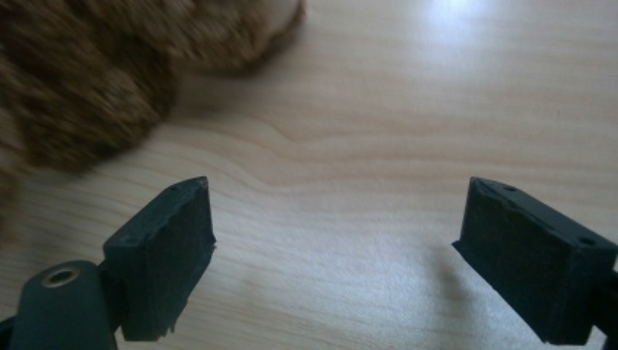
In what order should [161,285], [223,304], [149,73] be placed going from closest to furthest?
[161,285] → [223,304] → [149,73]

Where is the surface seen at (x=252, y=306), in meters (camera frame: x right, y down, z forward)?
(-0.020, 0.047, 0.112)

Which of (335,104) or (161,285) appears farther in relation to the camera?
(335,104)

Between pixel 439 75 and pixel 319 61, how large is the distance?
6.5cm

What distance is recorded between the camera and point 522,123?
14.0 cm

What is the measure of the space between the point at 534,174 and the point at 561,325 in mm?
81

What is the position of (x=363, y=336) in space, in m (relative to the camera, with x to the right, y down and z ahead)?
(0.018, 0.053, 0.104)

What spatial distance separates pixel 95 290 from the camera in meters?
0.059

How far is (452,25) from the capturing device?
0.608 feet

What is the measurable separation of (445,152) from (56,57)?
0.541ft

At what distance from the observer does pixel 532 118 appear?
14.1cm

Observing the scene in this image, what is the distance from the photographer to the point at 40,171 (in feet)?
0.512

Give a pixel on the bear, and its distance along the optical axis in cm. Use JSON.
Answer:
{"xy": [88, 72], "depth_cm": 13.4}

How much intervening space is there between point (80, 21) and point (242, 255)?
0.376 feet

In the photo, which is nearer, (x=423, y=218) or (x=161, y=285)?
(x=161, y=285)

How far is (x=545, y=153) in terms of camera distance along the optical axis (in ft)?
0.427

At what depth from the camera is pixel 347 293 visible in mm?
111

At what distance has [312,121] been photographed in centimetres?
15.7
